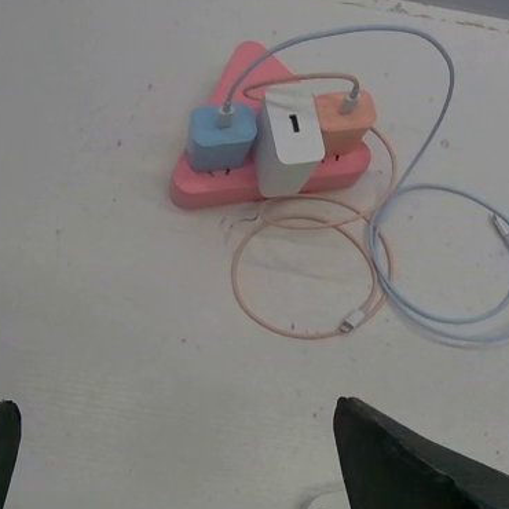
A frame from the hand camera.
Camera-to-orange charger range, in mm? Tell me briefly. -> That's 355 millimeters.
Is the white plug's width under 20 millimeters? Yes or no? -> No.
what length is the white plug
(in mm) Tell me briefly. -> Around 70 millimeters long.
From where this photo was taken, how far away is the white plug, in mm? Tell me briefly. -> Close to 330 millimeters.
